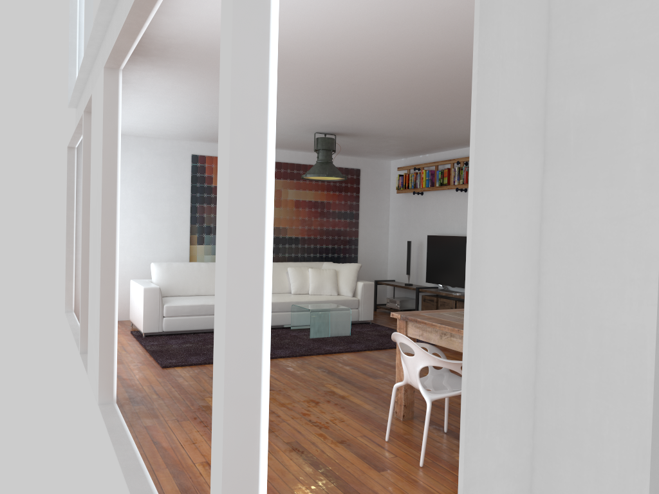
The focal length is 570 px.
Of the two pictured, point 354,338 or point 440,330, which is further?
point 354,338

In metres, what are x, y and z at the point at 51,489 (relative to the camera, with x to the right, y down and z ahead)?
(-3.54, 3.09, 7.26)

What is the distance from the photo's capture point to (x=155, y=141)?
25.8 ft

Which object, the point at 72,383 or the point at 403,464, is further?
the point at 72,383

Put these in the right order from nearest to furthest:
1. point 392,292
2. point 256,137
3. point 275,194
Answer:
point 256,137 → point 275,194 → point 392,292

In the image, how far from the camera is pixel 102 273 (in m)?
3.54

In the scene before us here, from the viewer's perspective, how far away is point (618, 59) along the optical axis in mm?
522

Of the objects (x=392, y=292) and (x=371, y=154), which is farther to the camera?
(x=392, y=292)

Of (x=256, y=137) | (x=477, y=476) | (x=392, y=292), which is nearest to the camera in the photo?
(x=477, y=476)

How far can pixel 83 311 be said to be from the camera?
4.94 m

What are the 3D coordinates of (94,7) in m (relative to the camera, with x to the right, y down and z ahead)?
(-1.67, -1.71, 4.06)

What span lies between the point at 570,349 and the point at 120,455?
107 inches

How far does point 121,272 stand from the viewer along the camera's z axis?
7.71m

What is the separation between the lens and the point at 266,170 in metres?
1.27

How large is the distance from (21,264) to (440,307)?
6.05 m

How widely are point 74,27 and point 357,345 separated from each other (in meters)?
5.26

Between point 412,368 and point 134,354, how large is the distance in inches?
137

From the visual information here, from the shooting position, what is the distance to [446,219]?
8324 millimetres

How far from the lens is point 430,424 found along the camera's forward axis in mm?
3858

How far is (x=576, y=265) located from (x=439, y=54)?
3601mm

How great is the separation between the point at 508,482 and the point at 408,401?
3470 mm

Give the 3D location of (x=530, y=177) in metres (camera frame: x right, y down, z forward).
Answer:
(0.21, -0.07, 0.59)

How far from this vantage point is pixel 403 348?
3.53 metres
